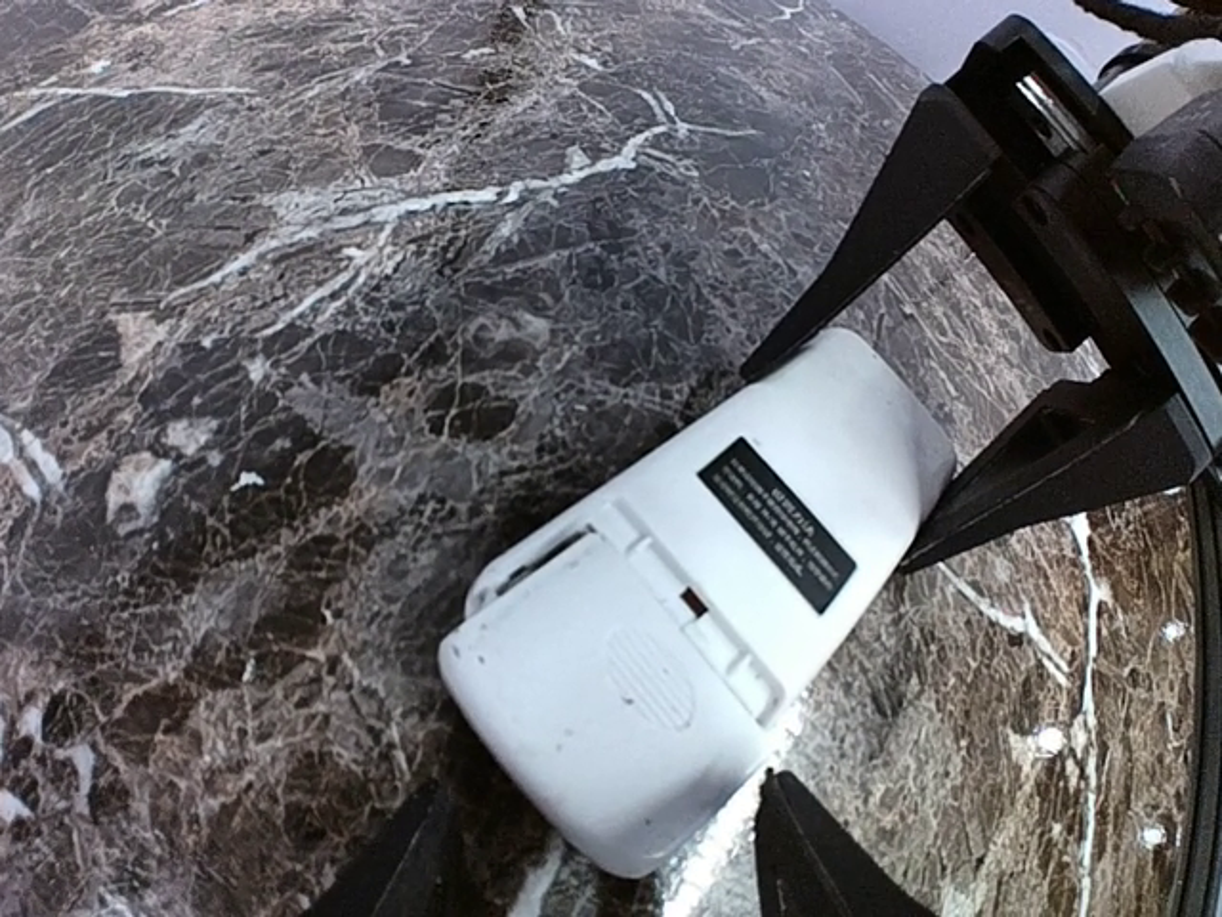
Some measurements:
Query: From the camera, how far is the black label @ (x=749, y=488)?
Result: about 12.8 cm
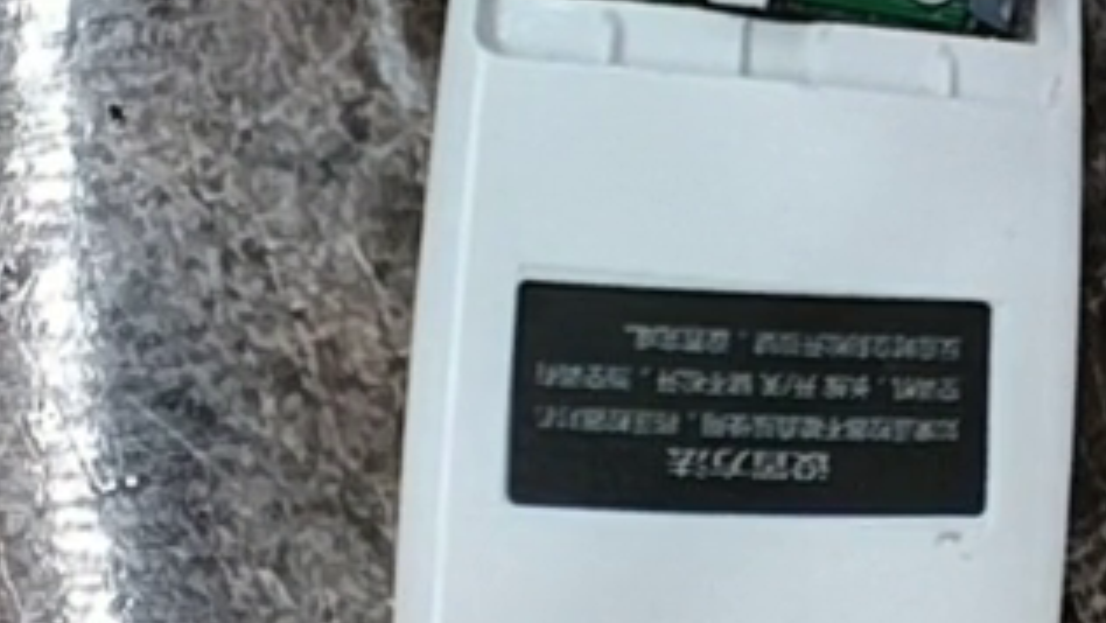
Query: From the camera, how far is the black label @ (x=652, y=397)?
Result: about 8.8 cm
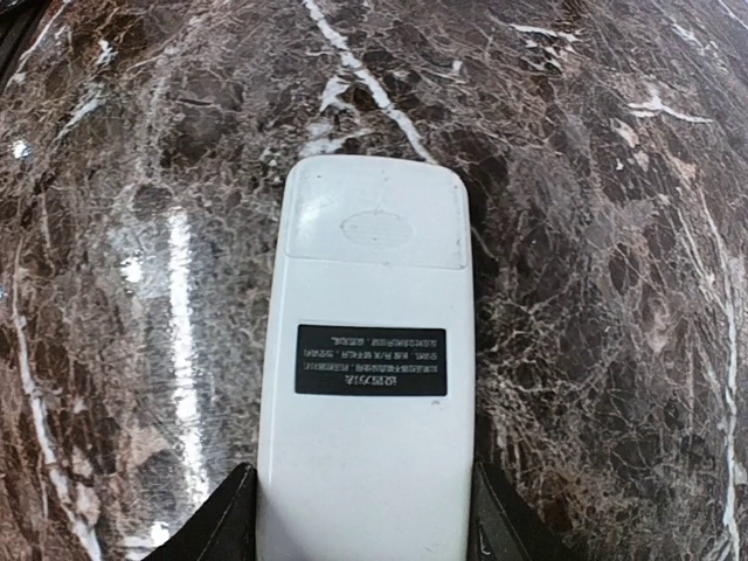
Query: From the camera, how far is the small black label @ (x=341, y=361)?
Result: about 9.5 cm
